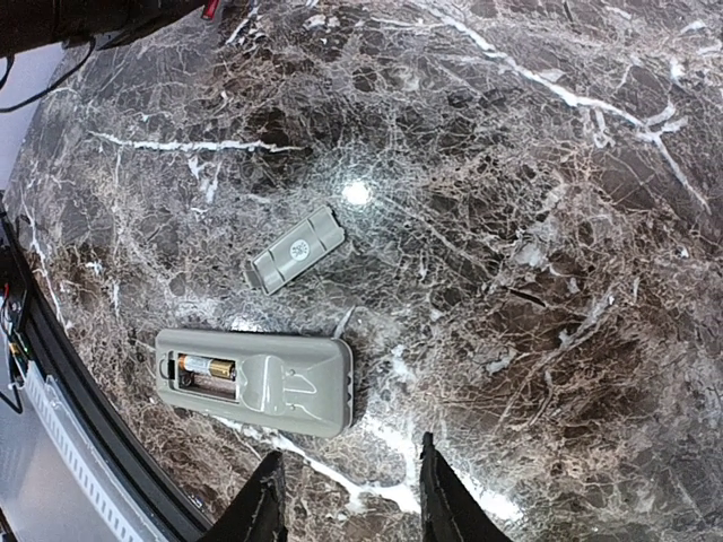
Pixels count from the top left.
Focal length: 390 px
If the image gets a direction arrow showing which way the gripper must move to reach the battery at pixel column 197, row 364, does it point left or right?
Left
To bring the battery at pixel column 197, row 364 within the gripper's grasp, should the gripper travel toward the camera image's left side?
Yes
